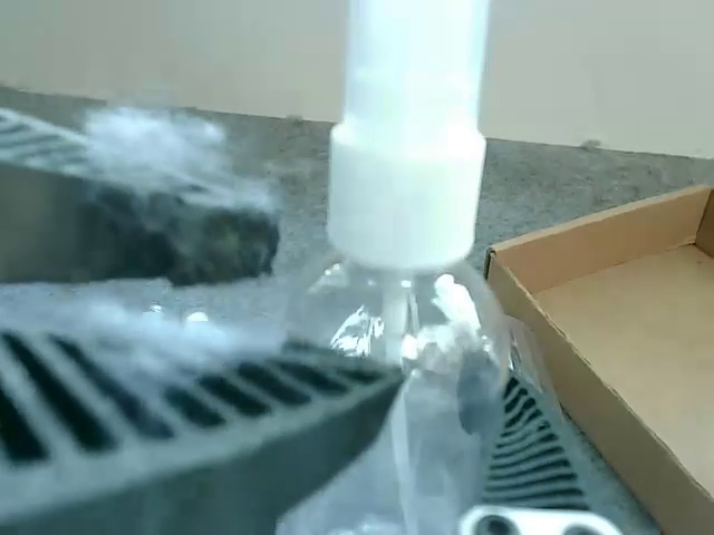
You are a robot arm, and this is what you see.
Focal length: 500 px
Along the viewing direction, how far away is the spot at (451, 144) in centimetres? Number only. 9.1
Along the viewing direction, how far away is the spot at (413, 104) in centimetres? Number only. 8.7
Along the viewing direction, how far away is the spot at (199, 76) in centimetres? Number only. 50.9
Along the viewing direction, how far away is the spot at (56, 211) in centimetres? Number only. 7.6
Along the viewing direction, how far away is the spot at (360, 276) in centimetres? Number only. 10.5
Along the viewing direction, how far away is the spot at (526, 40) in centimetres? Number only. 39.0
Give me the direct distance from the spot at (360, 276) to the spot at (526, 40). Report lengths in centimetres. Number only. 35.8
